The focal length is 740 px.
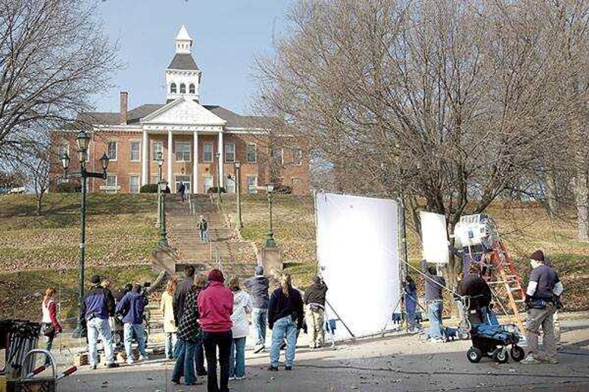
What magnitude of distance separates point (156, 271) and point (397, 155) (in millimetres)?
13658

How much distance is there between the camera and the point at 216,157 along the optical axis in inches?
2788

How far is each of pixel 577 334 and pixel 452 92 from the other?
6.23 m

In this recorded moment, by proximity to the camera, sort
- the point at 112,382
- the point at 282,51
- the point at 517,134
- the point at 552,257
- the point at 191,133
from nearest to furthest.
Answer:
the point at 112,382 < the point at 517,134 < the point at 282,51 < the point at 552,257 < the point at 191,133

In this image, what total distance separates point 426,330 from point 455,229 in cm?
230

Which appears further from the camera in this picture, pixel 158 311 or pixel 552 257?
pixel 552 257

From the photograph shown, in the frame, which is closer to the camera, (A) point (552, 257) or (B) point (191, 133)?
(A) point (552, 257)

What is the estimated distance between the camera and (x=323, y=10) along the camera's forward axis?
771 inches

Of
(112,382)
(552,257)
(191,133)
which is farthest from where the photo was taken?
(191,133)

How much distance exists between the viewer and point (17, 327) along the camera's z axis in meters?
9.38

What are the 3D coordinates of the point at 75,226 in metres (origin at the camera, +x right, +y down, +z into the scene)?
(-12.74, 1.79, 43.28)

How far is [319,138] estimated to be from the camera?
19156 mm

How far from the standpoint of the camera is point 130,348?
13844 mm

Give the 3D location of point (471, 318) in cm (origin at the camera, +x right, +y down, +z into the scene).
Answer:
(306, 211, 1287)

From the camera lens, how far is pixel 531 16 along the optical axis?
1825 centimetres

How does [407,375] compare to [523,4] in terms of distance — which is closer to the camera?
[407,375]

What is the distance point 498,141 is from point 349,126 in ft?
12.3

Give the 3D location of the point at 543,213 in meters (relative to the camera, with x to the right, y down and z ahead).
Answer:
(12.59, 0.89, 37.66)

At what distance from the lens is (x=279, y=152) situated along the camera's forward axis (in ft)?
75.4

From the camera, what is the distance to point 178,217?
46.1 m

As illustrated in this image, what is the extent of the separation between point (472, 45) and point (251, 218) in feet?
96.9

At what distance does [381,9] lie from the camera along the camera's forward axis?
734 inches

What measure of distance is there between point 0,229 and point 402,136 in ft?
102
